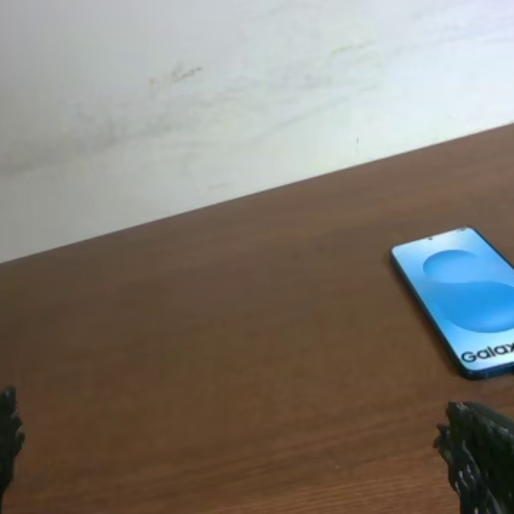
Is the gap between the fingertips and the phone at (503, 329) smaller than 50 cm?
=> yes
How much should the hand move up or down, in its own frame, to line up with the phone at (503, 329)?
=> down 10.4 cm
